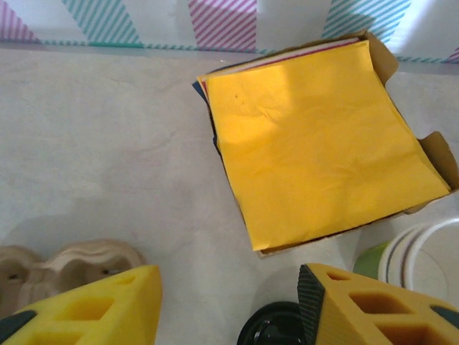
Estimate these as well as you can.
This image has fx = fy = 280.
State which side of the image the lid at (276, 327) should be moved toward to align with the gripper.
Left.
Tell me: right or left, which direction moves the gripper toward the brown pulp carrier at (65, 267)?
Left.
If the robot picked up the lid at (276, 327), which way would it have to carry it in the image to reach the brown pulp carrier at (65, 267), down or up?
Up.
